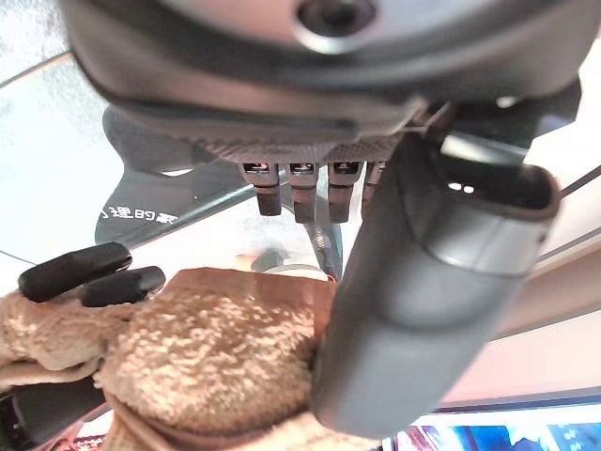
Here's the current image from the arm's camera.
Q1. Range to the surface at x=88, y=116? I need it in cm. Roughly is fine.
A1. 66 centimetres

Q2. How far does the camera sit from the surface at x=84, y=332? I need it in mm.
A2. 138 millimetres

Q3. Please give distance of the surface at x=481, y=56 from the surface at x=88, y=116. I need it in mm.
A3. 860 millimetres

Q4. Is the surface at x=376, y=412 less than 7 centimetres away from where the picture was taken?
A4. No

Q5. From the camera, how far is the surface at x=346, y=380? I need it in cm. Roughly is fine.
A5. 9 centimetres

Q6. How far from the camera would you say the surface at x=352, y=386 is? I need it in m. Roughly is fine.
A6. 0.09 metres

